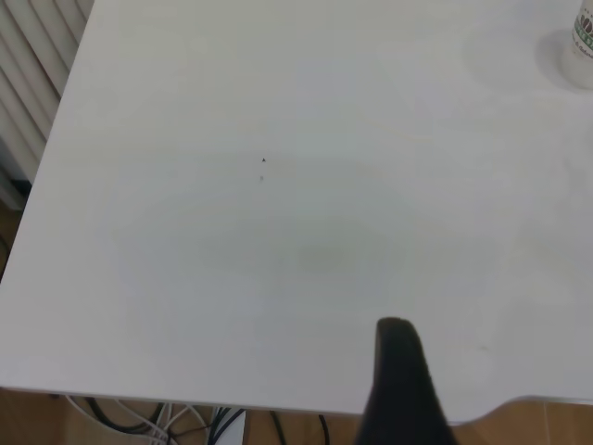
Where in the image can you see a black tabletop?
No black tabletop in this image

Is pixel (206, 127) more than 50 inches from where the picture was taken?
No

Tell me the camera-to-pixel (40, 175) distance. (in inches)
23.0

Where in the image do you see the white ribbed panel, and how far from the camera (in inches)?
(28, 82), 37.3 inches

